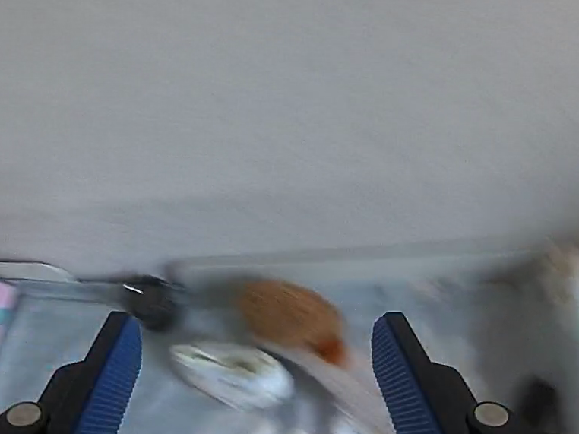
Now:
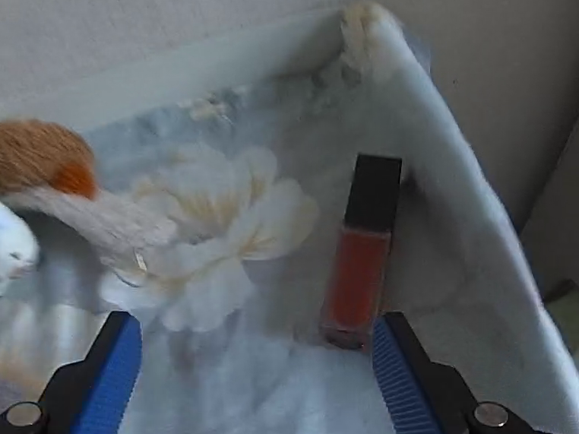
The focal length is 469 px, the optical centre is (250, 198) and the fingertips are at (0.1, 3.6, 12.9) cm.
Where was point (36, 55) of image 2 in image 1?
[307, 226]
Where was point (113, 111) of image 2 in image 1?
[357, 276]
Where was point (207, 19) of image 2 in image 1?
[449, 233]
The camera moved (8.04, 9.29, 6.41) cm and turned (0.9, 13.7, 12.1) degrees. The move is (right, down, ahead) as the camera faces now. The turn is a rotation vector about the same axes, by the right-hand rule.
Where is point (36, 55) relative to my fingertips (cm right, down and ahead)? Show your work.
Match in image 1: (307, 226)
Lens distortion: too large to triangulate
Estimated depth ≈ 20.2 cm
Right of the camera ≈ -10.3 cm
Down from the camera ≈ -6.9 cm
From the fingertips = (right, down, depth) - fingertips = (-10.3, -6.9, 20.2) - (0.1, 3.6, 12.9) = (-10.4, -10.5, 7.3) cm
Between the fingers? no
